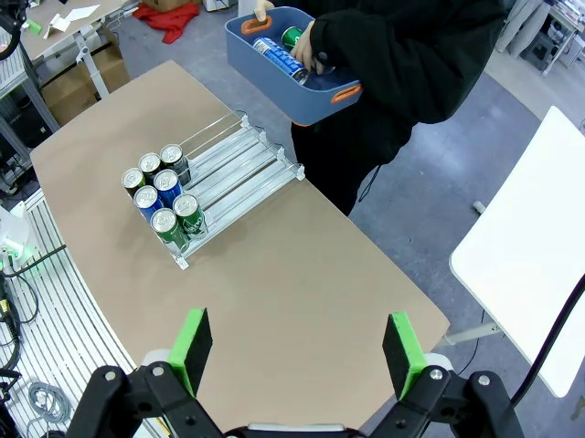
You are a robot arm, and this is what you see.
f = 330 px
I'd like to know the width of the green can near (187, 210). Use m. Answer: approximately 0.050 m
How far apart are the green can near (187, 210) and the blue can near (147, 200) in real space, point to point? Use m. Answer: approximately 0.091 m
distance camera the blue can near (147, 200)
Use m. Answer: approximately 0.618 m
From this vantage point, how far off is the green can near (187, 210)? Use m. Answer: approximately 0.618 m
